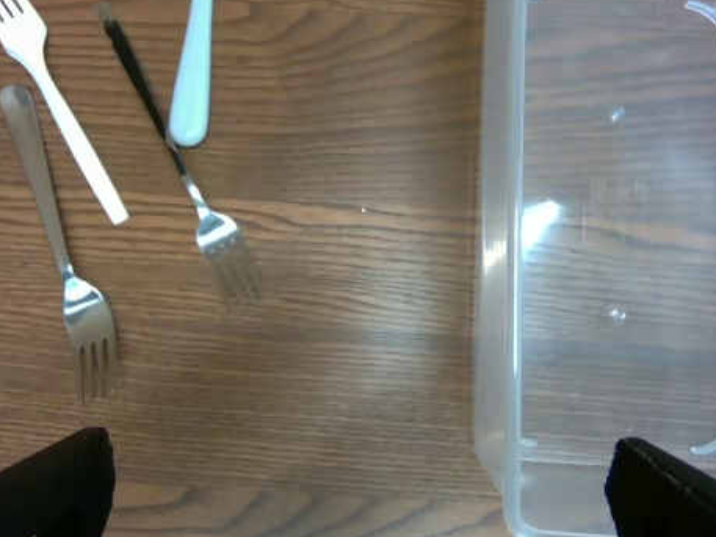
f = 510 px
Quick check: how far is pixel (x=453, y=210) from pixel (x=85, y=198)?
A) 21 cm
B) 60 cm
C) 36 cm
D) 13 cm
A) 21 cm
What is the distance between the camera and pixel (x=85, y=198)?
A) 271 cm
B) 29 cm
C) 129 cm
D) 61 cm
B) 29 cm
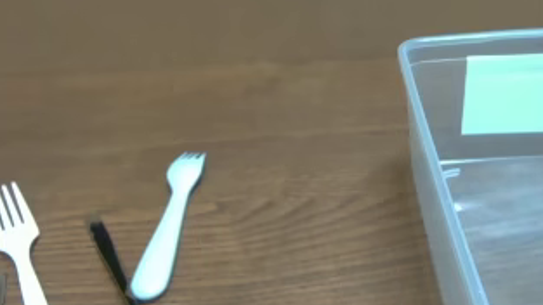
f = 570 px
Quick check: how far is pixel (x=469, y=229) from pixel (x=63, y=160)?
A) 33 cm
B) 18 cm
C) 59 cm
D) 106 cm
A) 33 cm
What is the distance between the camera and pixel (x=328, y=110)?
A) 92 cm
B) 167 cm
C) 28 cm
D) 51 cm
D) 51 cm
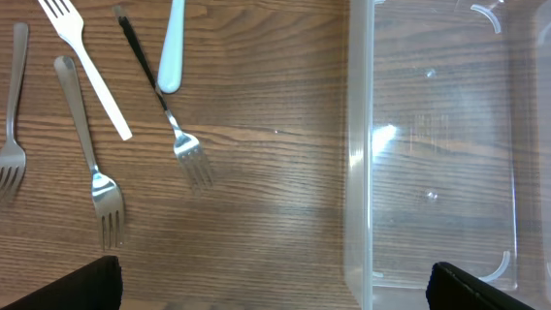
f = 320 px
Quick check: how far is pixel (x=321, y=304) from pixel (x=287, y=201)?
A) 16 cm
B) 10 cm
B) 10 cm
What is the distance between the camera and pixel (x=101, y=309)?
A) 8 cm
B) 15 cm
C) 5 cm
A) 8 cm
